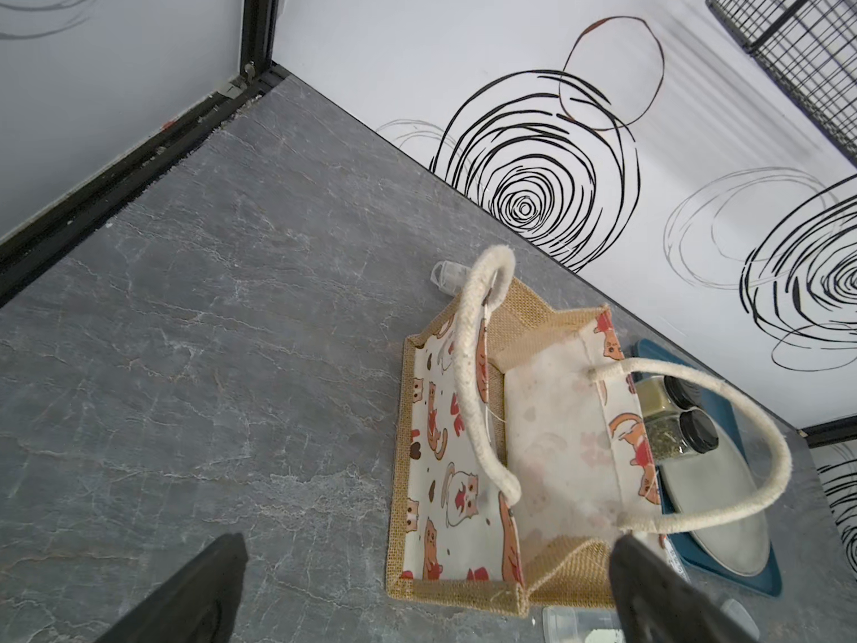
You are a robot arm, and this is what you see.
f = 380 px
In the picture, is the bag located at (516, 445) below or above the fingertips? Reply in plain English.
The bag located at (516, 445) appears above the fingertips in the picture.
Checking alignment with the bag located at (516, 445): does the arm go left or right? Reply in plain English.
The bag is positioned to the gripper's right.
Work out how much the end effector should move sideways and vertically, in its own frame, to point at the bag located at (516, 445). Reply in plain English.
Go 8.9 cm right and 18.0 cm down.
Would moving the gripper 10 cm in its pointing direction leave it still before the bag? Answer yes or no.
Yes
